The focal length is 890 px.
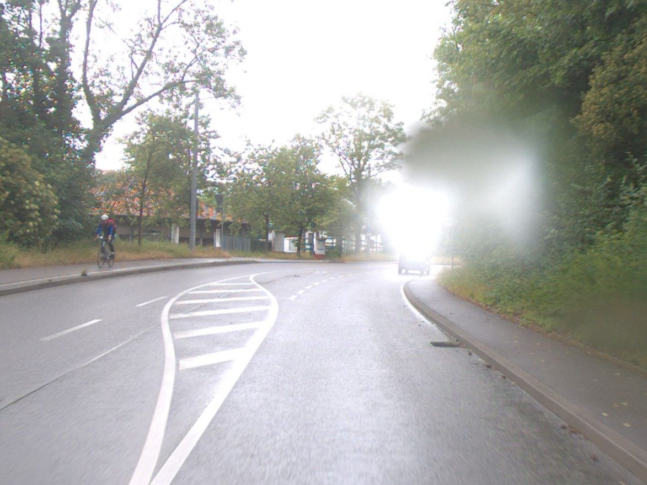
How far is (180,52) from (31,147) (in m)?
13.4

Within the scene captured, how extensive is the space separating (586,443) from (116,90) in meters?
37.6

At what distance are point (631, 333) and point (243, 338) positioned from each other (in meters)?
5.80

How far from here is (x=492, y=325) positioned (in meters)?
15.8

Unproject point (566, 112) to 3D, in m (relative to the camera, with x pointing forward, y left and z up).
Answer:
(17.25, -4.78, 2.43)

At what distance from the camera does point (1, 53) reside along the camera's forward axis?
35.4 metres

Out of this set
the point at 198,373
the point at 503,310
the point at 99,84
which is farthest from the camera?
the point at 99,84

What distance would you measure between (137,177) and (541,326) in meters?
33.1

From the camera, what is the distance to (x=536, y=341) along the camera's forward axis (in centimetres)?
1277

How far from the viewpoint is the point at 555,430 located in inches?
288

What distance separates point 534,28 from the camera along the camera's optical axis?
16.8 m

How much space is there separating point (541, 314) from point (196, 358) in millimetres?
7085

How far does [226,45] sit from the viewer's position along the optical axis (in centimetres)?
4620

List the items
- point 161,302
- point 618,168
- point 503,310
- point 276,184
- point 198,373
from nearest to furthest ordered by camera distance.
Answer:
point 198,373, point 618,168, point 503,310, point 161,302, point 276,184

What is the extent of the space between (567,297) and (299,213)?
51.4m

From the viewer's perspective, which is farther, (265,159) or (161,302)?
(265,159)

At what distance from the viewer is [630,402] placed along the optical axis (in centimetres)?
784

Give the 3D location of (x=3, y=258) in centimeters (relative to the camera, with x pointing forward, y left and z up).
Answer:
(2724, 956, -46)

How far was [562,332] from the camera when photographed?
13.7 m

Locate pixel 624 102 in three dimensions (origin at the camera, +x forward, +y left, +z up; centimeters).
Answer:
(1705, -587, 260)

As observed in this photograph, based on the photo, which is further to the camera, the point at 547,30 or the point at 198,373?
the point at 547,30

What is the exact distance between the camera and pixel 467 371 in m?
10.6

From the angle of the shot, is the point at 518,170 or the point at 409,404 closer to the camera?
the point at 409,404
